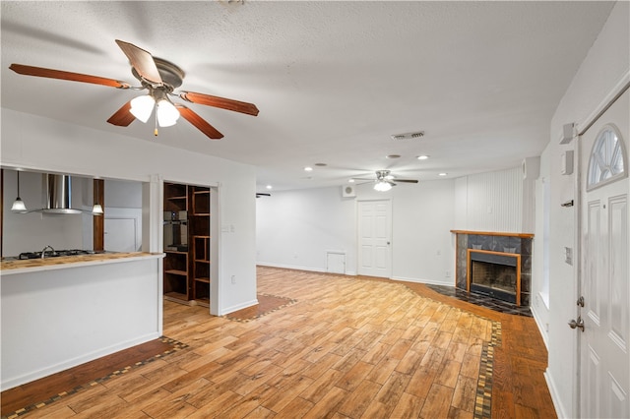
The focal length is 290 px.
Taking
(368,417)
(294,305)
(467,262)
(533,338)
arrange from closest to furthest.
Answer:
(368,417)
(533,338)
(294,305)
(467,262)

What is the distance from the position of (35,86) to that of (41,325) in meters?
2.14

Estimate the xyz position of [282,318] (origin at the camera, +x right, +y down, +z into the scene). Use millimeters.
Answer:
(-489, 1612, 4336)

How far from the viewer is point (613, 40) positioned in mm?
1291

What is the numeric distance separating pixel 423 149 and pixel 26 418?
15.0ft

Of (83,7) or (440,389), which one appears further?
(440,389)

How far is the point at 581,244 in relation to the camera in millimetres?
1746

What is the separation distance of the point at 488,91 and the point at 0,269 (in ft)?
13.3

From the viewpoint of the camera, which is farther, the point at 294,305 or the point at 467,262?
the point at 467,262

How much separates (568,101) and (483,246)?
13.6 ft

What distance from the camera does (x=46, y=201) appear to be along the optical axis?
4898 mm

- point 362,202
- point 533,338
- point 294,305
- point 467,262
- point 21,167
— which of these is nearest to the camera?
point 21,167

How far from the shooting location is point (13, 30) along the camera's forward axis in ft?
4.75

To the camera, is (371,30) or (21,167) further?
(21,167)

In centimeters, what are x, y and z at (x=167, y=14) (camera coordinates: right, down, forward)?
(-67, -89, 133)

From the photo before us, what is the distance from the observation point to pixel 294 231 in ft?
28.6

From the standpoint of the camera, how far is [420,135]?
125 inches

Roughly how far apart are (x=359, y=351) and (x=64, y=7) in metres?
3.54

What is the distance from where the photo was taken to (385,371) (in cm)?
284

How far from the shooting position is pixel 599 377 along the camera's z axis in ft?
4.82

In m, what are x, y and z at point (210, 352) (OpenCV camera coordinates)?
(-1.15, 1.57, 3.21)

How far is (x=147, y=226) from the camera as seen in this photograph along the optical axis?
3.59 metres

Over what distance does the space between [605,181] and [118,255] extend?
4.19m
